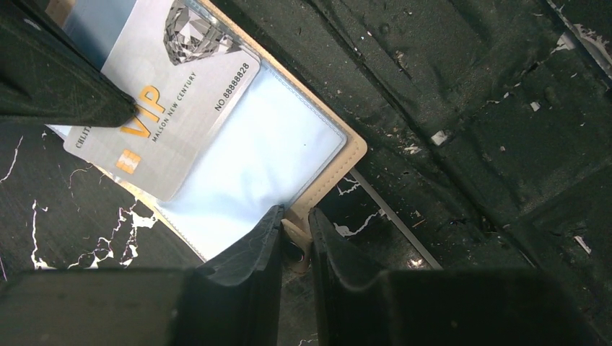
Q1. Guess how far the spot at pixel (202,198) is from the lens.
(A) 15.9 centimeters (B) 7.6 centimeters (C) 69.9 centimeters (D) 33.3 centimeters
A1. A

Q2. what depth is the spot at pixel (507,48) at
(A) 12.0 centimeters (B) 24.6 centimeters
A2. A

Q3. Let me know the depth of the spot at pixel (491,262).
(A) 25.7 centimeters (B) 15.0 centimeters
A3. B

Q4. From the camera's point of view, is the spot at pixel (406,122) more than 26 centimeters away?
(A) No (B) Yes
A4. A

